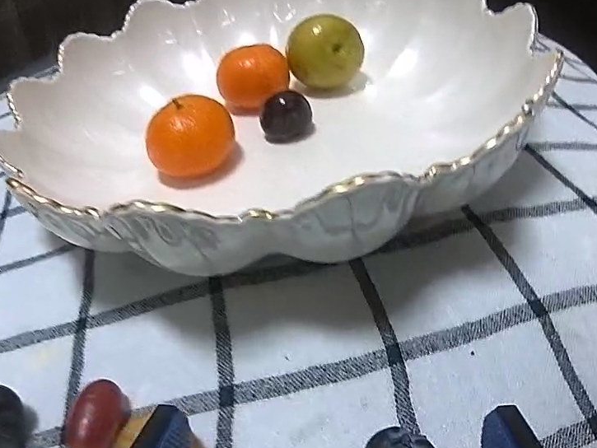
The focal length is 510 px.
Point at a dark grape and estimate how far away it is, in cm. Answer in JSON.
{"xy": [285, 116], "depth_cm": 25.3}
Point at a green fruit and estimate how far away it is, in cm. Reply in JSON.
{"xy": [325, 49], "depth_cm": 27.3}
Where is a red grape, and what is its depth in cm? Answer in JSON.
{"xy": [95, 420], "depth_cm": 15.1}
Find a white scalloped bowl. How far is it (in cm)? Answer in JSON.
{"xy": [341, 232], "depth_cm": 15.4}
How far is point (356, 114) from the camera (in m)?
0.28
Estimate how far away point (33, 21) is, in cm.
54.2
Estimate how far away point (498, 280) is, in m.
0.20
